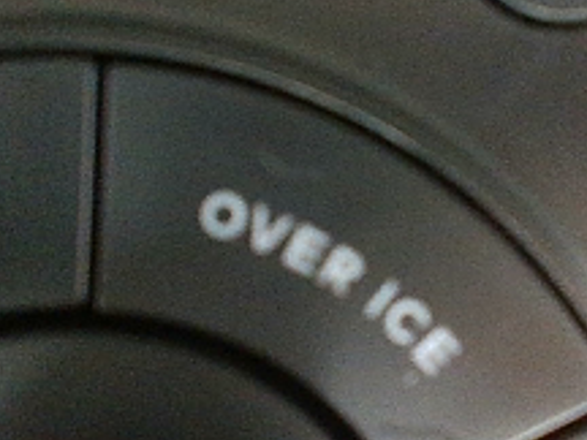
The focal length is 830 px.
How far from the camera would you say the spot at [178, 66] is (cm)?
Approximately 4.3 cm

Distance of the spot at [449, 281] from the lens (cm)?
Approximately 4.4 cm

how far is the spot at [572, 161] from the spot at [449, 281] in real life
(in cm)
Approximately 0.9 cm

